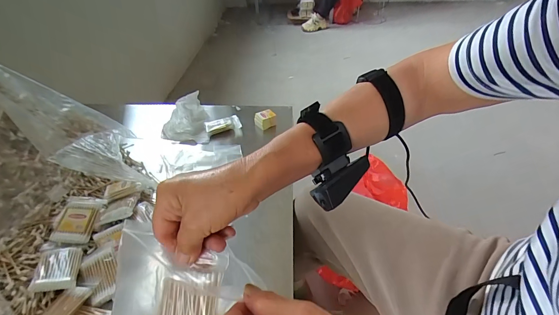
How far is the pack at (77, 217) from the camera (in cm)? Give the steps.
Opposite edges: (49, 240), (105, 200)
Physical size ≈ 12.0 cm
Size in the image = √((105 - 49)² + (240 - 200)²) = 69 px
Focal length ≈ 310 px
Depth = focal length × physical size / size in the image = 310 × 12.0 / 69 = 53.9 cm
